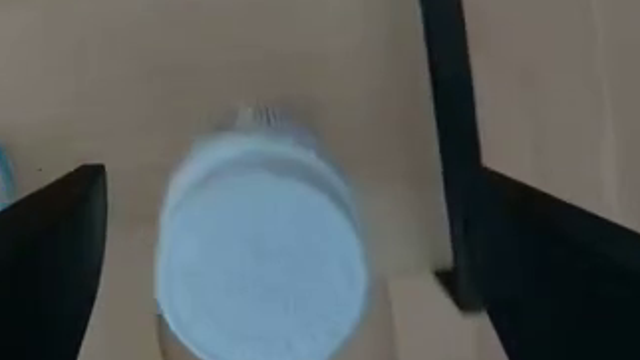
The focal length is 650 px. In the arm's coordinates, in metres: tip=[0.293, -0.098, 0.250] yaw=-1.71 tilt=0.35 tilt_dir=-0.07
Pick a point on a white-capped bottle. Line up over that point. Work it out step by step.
White-capped bottle: at (259, 261)
Where the gripper would land: (289, 182)
Gap right in the image ≈ -0.007 m
Gap up in the image ≈ -0.017 m
Image right, in the arm's axes = (cos(yaw), sin(yaw)) = (cos(-1.71), sin(-1.71)) = (-0.139, -0.990)
Image up, in the arm's axes = (-sin(yaw), cos(yaw)) = (0.990, -0.139)
Move = gap right * image right + gap up * image up = -0.007 * (-0.139, -0.990) + (-0.017) * (0.990, -0.139) = (-0.016, 0.009) m
New position = tip + move = (0.293, -0.098) + (-0.016, 0.009) = (0.277, -0.089) m
Length of the move = sqrt((-0.016)^2 + 0.009^2) = 0.018 m
Lined up before the move (within 0.02 m)? 0.018 < 0.02, so yes
